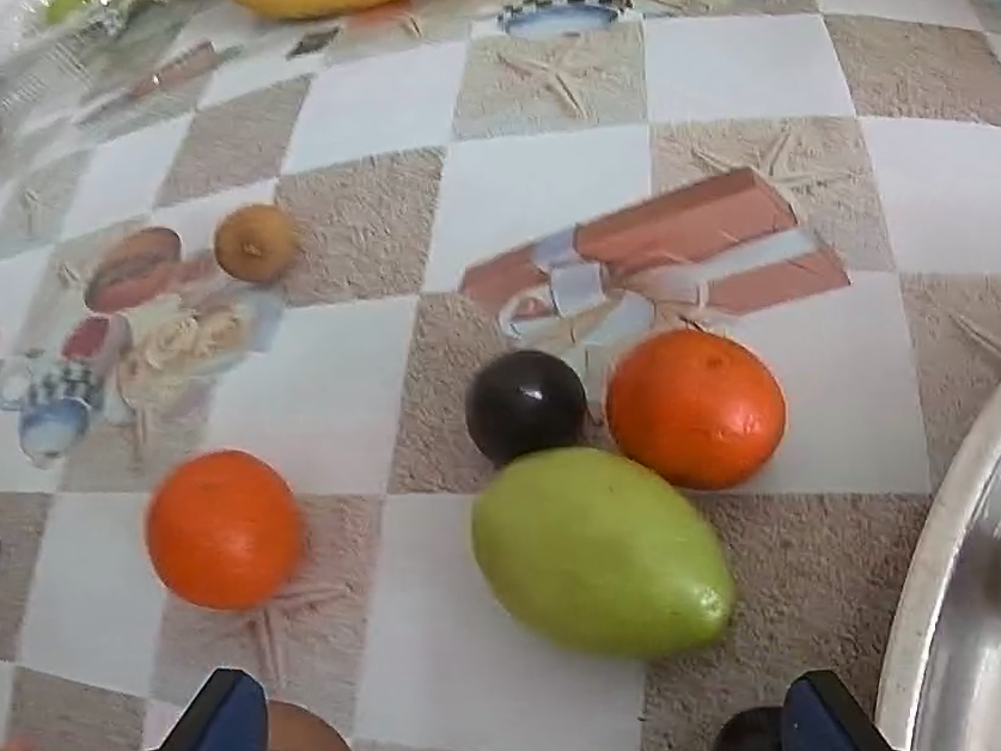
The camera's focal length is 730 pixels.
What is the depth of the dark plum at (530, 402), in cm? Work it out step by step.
Real size ~ 2.7 cm
Edges: (465, 420), (584, 388)
Size in the image = sqrt((584 - 465)**2 + (420 - 388)**2) = 123 px
Distance = focal length * real size / size in the image = 730 * 2.7 / 123 = 16.0 cm
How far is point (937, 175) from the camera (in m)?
0.176
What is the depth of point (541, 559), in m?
0.132
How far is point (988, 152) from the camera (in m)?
0.175
